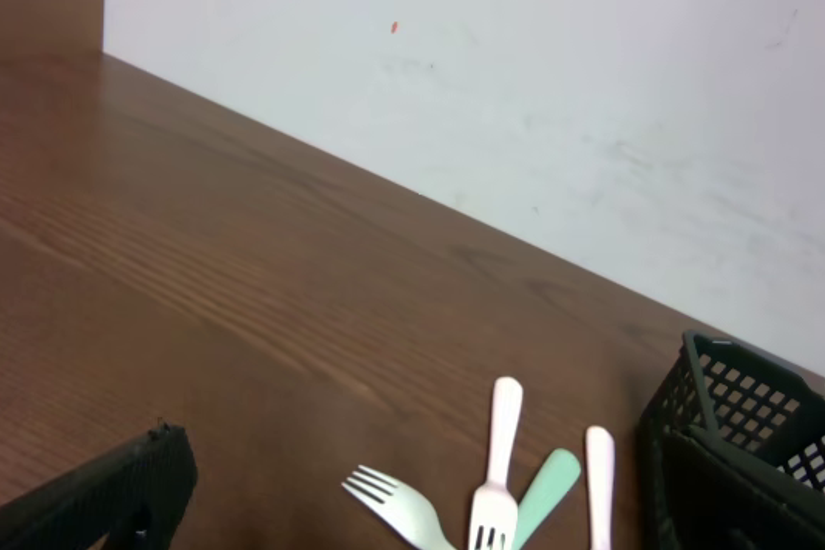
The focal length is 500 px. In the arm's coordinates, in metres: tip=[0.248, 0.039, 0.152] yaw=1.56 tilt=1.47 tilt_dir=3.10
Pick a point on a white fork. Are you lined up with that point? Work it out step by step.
White fork: at (496, 507)
Going straight down, the gripper lands: below the picture
Error right in the picture ≈ 0.113 m
Error up in the picture ≈ 0.118 m
Picture right, in the arm's axes = (cos(yaw), sin(yaw)) = (cos(1.56), sin(1.56)) = (0.011, 1.000)
Picture up, in the arm's axes = (-sin(yaw), cos(yaw)) = (-1.000, 0.011)
Move = error right × picture right + error up × picture up = 0.113 × (0.011, 1.000) + 0.118 × (-1.000, 0.011) = (-0.117, 0.114) m
Goal = tip + move = (0.248, 0.039) + (-0.117, 0.114) = (0.131, 0.153) m
Length of the move = √((-0.117)² + 0.114²) = 0.163 m
Lined up (within 0.02 m)? 0.163 ≥ 0.02, so no
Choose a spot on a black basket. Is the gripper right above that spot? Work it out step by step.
Black basket: at (733, 393)
Going straight down, the gripper lands: below the picture
Error right in the picture ≈ 0.295 m
Error up in the picture ≈ 0.217 m
Picture right, in the arm's axes = (cos(yaw), sin(yaw)) = (cos(1.56), sin(1.56)) = (0.011, 1.000)
Picture up, in the arm's axes = (-sin(yaw), cos(yaw)) = (-1.000, 0.011)
Move = error right × picture right + error up × picture up = 0.295 × (0.011, 1.000) + 0.217 × (-1.000, 0.011) = (-0.214, 0.297) m
Goal = tip + move = (0.248, 0.039) + (-0.214, 0.297) = (0.034, 0.336) m
Length of the move = √((-0.214)² + 0.297²) = 0.366 m
Lined up (within 0.02 m)? 0.366 ≥ 0.02, so no
